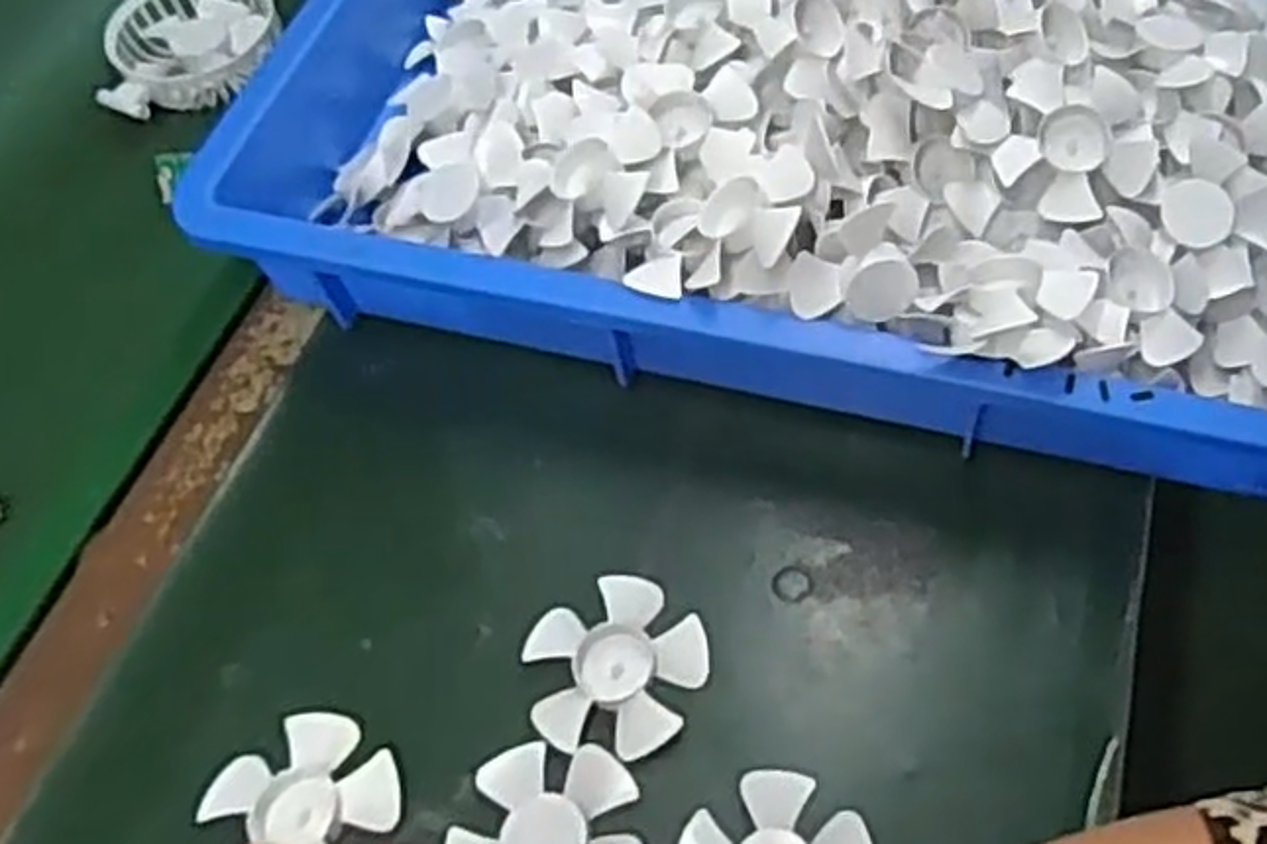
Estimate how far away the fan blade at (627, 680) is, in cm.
49.3
